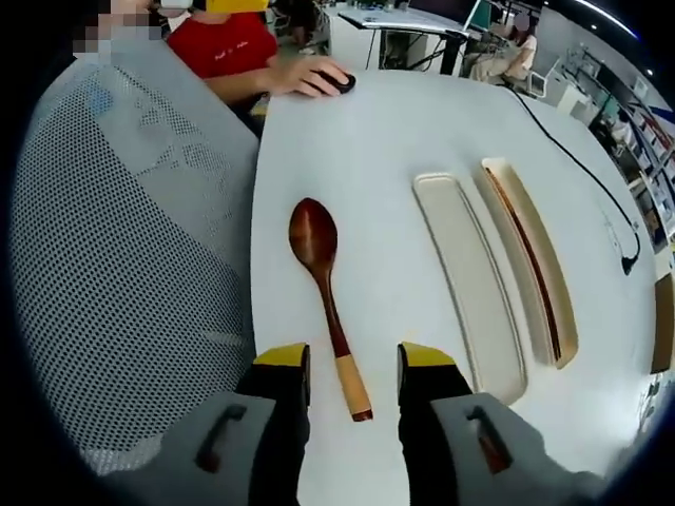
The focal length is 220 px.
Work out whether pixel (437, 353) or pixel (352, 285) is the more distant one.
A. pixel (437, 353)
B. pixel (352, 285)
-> B.
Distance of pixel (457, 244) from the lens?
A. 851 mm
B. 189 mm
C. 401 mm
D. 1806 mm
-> B.
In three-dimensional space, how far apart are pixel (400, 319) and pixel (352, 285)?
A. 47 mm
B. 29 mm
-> A.
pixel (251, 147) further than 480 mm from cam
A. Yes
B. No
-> B.
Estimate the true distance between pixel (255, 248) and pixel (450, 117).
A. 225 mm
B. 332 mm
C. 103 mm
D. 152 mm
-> B.
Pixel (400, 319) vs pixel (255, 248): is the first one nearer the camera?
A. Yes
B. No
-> A.
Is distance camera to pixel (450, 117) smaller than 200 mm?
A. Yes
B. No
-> B.
